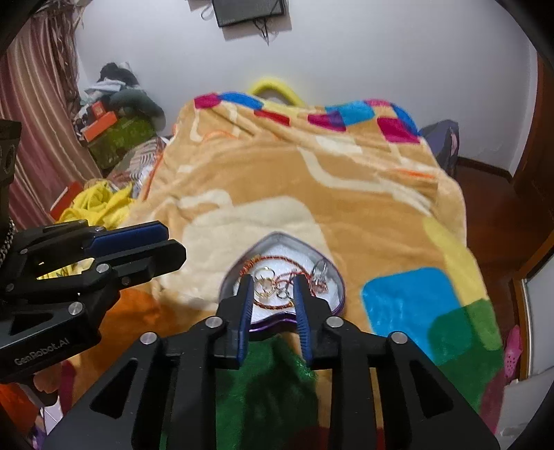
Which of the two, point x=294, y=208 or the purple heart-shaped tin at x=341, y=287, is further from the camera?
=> Point x=294, y=208, I'd say.
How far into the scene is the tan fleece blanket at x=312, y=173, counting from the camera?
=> It's 280 mm away.
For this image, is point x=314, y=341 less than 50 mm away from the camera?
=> no
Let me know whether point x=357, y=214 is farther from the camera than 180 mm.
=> yes
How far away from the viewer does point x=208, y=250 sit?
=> Roughly 243 mm.
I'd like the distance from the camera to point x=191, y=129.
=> I'd estimate 541 mm.
